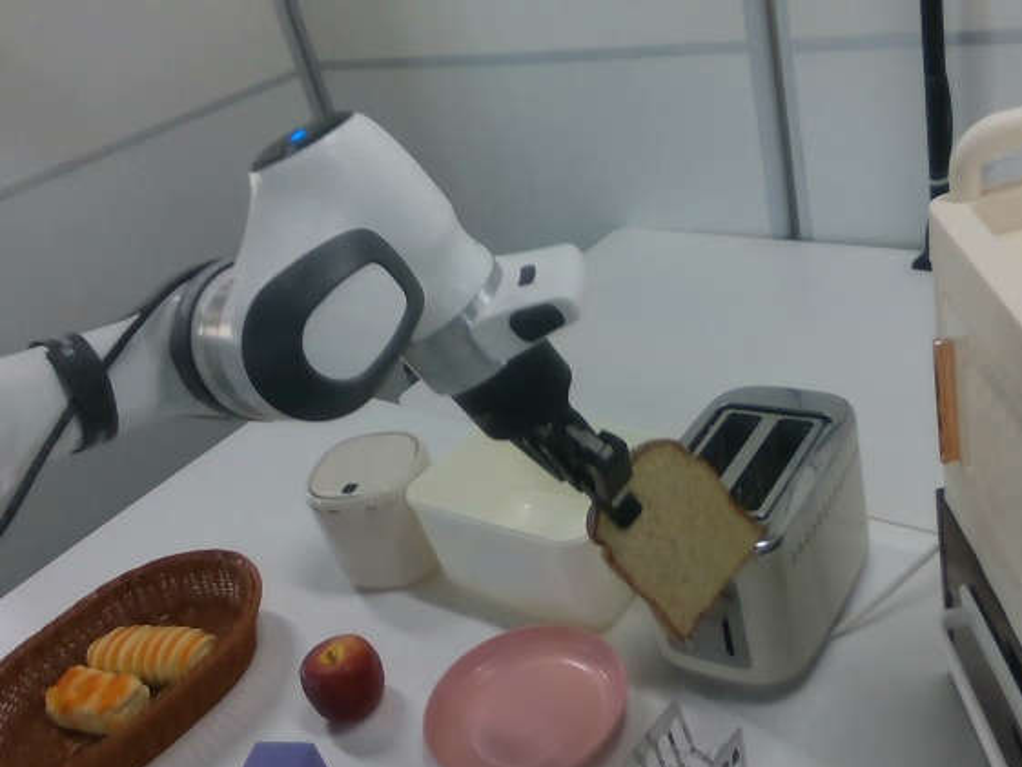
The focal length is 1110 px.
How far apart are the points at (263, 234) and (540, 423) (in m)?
0.215
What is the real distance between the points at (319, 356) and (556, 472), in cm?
24.2
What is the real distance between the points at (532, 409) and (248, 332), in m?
0.199
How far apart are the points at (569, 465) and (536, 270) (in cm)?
14.6
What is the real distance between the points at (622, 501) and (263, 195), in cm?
33.0
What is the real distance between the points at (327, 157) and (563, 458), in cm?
26.1
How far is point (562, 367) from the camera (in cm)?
73.5
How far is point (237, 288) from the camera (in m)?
0.604
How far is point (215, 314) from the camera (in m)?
0.612
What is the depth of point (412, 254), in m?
0.641
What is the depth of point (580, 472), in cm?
77.2
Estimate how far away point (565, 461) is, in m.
0.762
